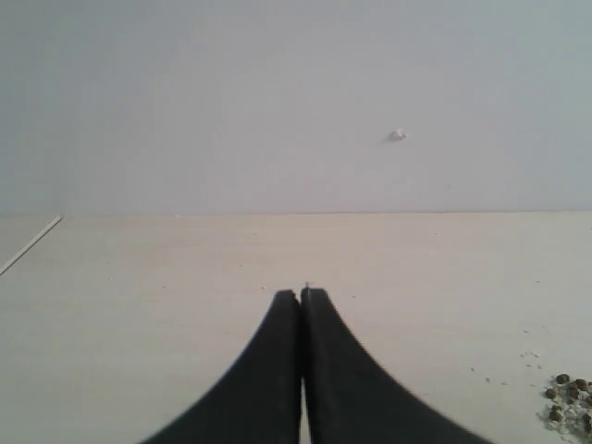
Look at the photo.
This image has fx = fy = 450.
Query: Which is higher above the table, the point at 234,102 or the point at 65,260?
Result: The point at 234,102.
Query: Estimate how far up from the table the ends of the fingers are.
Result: Roughly 8.6 inches.
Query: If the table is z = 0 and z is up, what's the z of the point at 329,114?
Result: Roughly 6.2 inches.
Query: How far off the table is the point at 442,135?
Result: Roughly 4.9 inches.
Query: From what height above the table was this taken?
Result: Roughly 11.6 inches.
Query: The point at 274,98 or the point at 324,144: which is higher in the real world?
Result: The point at 274,98.
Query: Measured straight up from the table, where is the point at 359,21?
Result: Roughly 10.9 inches.
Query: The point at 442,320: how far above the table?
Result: Roughly 0.0 inches.
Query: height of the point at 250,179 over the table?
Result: Roughly 2.4 inches.
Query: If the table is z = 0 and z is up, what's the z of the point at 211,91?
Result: Roughly 7.6 inches.
